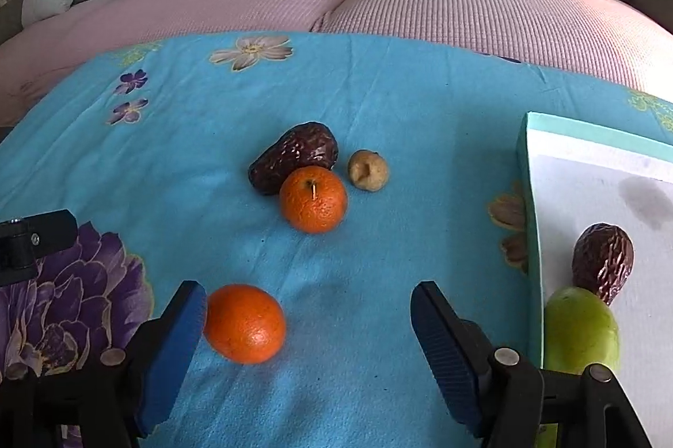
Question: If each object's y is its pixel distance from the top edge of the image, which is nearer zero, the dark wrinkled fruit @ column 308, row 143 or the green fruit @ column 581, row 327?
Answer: the dark wrinkled fruit

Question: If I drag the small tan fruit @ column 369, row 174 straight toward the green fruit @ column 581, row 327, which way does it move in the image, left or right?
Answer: right

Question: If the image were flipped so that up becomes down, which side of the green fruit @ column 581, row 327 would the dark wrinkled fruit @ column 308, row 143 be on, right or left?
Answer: left

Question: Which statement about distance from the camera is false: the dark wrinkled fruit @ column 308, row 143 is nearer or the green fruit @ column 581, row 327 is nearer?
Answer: the dark wrinkled fruit is nearer

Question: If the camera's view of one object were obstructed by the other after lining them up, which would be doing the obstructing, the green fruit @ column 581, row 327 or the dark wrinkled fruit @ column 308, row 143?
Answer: the green fruit

